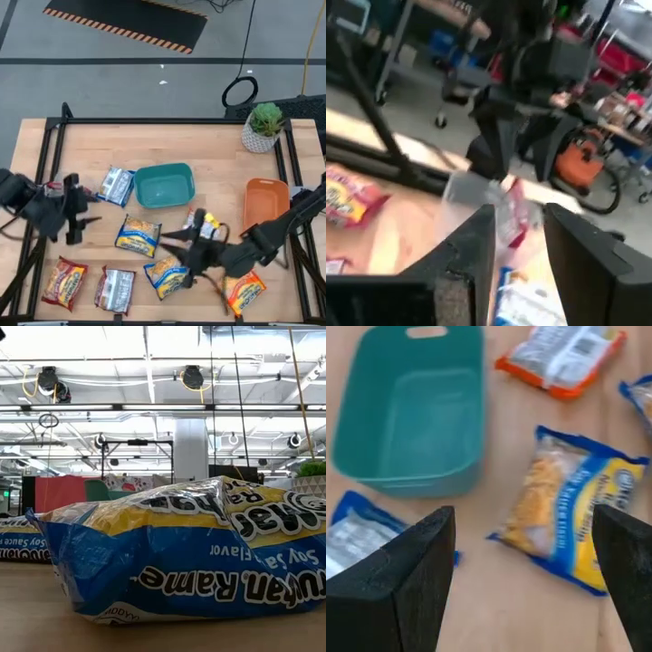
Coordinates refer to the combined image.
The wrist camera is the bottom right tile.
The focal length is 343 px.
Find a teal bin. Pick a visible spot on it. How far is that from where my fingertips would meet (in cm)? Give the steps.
Where the fingertips would meet: pixel (526, 525), depth ≈ 11.0 cm
Teal bin: pixel (413, 404), depth ≈ 43.7 cm
Ahead = object depth - fingertip depth = 43.7 - 11.0 = 32.7 cm
Right of the fingertips ≈ -11.4 cm
Down from the fingertips ≈ -9.7 cm
Distance = √(ahead² + right² + down²) = √(32.7² + (-11.4)² + (-9.7)²) = 36.0 cm
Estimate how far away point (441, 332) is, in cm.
41.9
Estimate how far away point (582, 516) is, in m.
0.313
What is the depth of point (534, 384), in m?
0.431
